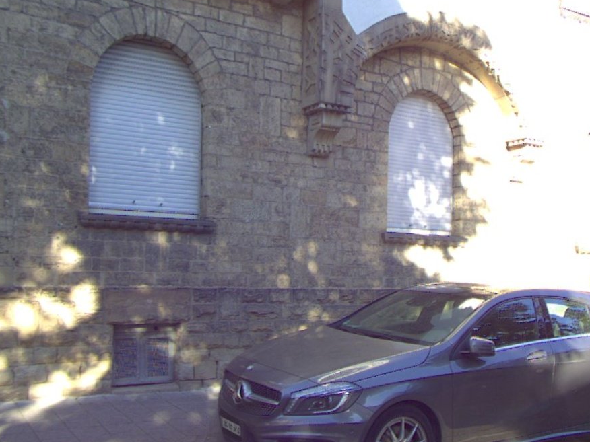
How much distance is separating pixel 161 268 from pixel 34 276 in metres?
1.42

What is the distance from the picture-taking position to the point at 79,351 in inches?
280

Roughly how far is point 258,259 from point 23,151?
118 inches

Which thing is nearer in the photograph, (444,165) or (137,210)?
(137,210)

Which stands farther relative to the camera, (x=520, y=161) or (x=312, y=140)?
(x=520, y=161)

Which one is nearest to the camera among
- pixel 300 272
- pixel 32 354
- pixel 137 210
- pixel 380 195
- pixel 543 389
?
pixel 543 389

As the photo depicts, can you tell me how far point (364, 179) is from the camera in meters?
9.29

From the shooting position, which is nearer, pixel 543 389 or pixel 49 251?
pixel 543 389

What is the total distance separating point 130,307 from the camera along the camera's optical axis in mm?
7413

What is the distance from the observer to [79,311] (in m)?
7.17

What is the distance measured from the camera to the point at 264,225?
334 inches

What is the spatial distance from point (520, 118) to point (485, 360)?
6.21 metres

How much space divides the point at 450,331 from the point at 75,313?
13.6 ft

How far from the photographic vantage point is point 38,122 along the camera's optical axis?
280 inches

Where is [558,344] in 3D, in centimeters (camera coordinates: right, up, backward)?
(221, -99, -553)

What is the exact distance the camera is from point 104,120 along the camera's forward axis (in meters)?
7.69

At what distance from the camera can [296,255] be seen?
28.5ft

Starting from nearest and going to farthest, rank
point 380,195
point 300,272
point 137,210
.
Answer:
point 137,210 < point 300,272 < point 380,195

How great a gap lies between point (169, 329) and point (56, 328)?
131cm

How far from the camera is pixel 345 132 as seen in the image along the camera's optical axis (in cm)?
915

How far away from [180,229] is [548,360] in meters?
4.35

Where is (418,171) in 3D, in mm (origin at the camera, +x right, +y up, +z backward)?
(1861, 711, -10068)

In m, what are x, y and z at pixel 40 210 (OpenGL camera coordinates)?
(-2.72, 0.11, -7.09)
